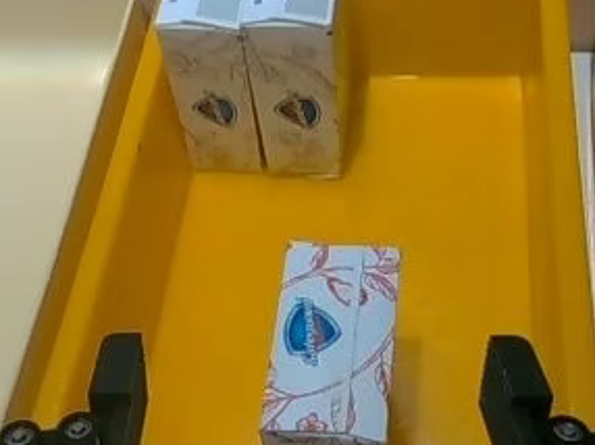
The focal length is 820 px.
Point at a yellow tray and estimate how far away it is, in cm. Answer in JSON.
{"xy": [458, 179], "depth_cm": 37.8}
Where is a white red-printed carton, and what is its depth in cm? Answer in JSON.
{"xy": [333, 342], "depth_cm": 23.3}
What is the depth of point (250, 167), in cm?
39.1
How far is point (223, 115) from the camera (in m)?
0.36
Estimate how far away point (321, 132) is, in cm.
35.7
